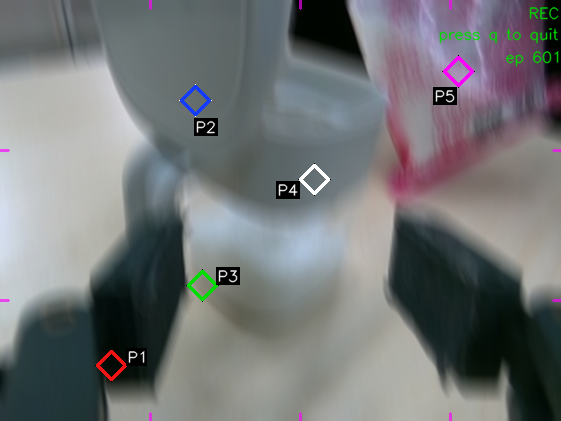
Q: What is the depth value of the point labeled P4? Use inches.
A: 5.3
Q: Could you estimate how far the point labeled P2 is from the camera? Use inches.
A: 4.0
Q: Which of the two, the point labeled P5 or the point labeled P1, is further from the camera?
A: point labeled P5
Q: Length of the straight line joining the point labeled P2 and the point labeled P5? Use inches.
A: 9.3
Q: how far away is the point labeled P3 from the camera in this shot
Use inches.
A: 7.8
